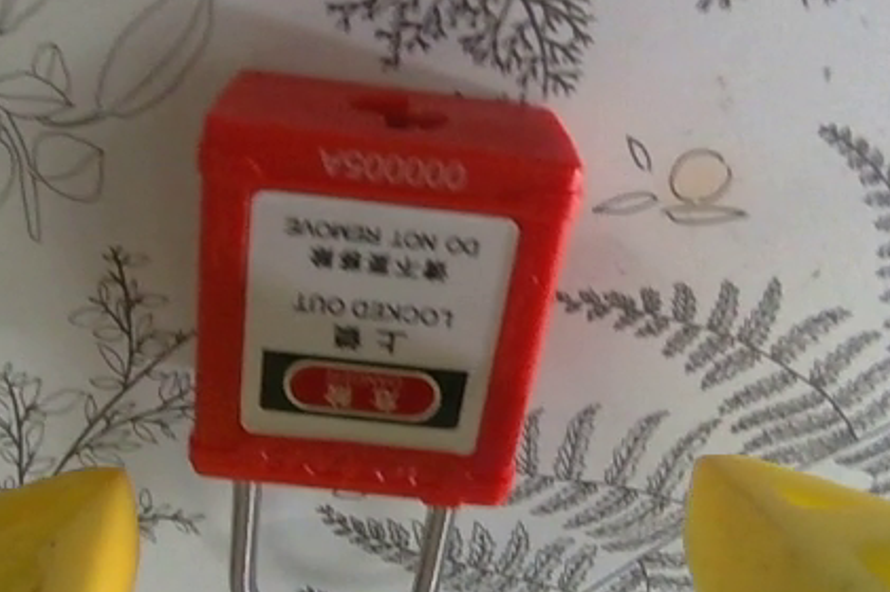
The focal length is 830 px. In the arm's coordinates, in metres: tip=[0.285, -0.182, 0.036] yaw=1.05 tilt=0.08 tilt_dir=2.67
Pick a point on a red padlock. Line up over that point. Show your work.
Red padlock: at (385, 288)
Spot straight below the gripper: (411, 482)
Gap right in the image ≈ -0.002 m
Gap up in the image ≈ 0.025 m
Image right, in the arm's axes = (cos(yaw), sin(yaw)) = (cos(1.05), sin(1.05)) = (0.498, 0.867)
Image up, in the arm's axes = (-sin(yaw), cos(yaw)) = (-0.867, 0.498)
Move = gap right · image right + gap up · image up = -0.002 · (0.498, 0.867) + 0.025 · (-0.867, 0.498) = (-0.023, 0.011) m
Target = tip + move = (0.285, -0.182) + (-0.023, 0.011) = (0.262, -0.171) m
Distance to move = √((-0.023)² + 0.011²) = 0.025 m
Lined up before the move (within 0.02 m)? 0.025 ≥ 0.02, so no
